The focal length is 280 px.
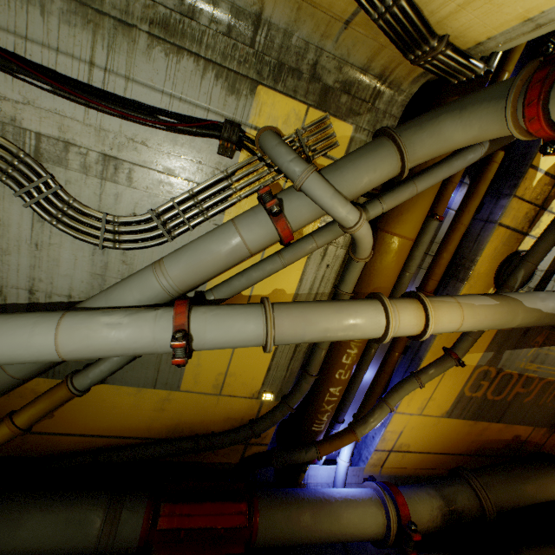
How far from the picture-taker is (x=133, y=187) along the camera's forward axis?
334 centimetres

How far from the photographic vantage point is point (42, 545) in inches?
134

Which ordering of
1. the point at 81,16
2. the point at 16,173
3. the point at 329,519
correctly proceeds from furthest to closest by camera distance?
the point at 329,519
the point at 16,173
the point at 81,16

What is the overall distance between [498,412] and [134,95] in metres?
9.08

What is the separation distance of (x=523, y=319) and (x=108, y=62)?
5850 mm

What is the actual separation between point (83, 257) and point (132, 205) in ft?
3.05

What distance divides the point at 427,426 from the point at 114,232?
7065mm

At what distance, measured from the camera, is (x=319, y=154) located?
3.55 meters

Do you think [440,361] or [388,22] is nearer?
[388,22]

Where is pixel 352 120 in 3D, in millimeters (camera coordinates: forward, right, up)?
(3566, 964, 2023)

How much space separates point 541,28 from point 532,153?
107 inches

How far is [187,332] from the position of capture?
109 inches

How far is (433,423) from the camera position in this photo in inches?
241

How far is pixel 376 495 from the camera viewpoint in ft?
17.0

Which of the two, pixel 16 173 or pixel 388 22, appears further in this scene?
pixel 16 173

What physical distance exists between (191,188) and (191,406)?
3.49 m

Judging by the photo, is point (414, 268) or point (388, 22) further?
point (414, 268)

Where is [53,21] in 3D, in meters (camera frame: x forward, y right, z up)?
(2.70, -2.18, 2.49)

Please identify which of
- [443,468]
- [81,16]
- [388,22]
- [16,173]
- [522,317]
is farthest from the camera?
[443,468]

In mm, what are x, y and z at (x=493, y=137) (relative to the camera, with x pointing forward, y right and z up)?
(2820, 2199, 1423)

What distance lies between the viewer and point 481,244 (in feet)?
15.6

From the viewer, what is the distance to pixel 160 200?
3451 millimetres

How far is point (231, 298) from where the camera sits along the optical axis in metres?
4.11
